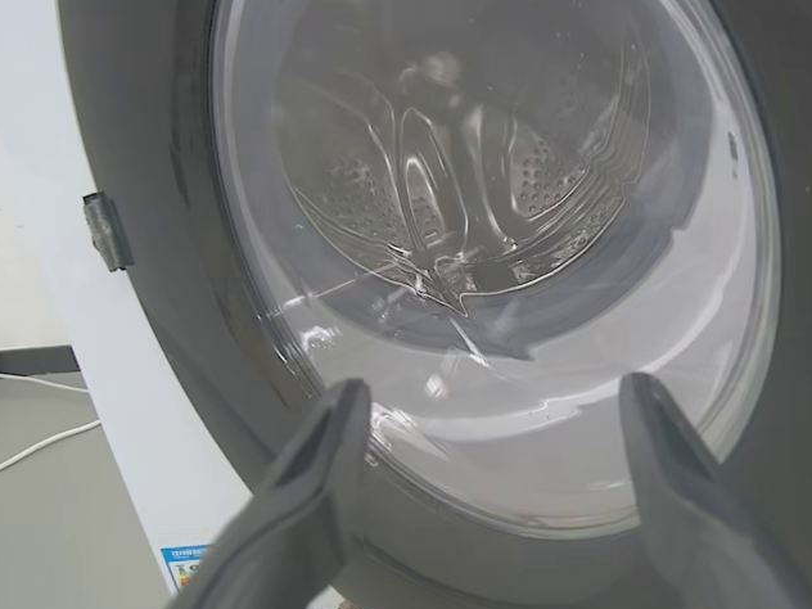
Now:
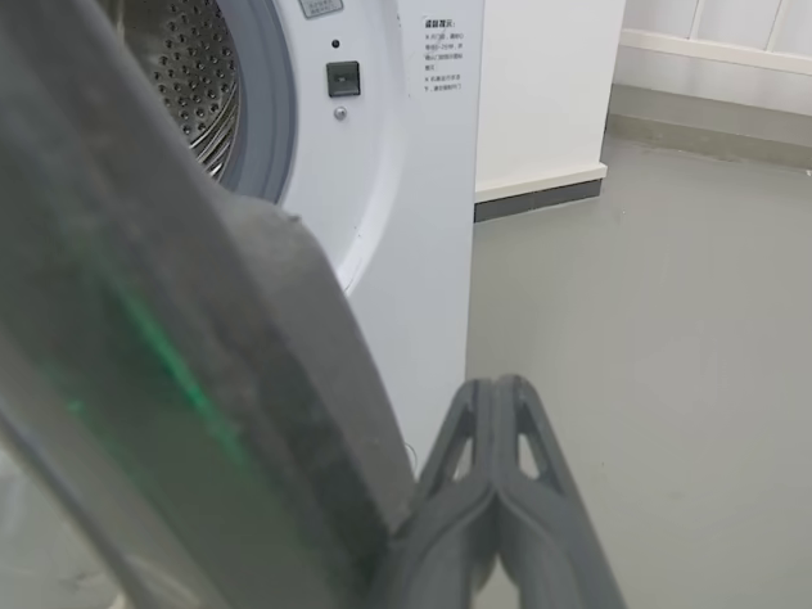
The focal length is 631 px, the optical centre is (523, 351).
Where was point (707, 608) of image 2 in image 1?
out of view
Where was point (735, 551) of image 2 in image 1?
out of view
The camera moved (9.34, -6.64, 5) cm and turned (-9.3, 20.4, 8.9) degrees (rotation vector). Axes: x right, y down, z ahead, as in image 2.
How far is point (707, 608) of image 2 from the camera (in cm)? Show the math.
Match in image 1: out of view, so can't triangulate
Estimated depth ≈ 66.8 cm
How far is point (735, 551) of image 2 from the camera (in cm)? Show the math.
Match in image 1: out of view, so can't triangulate
Estimated depth ≈ 72.5 cm
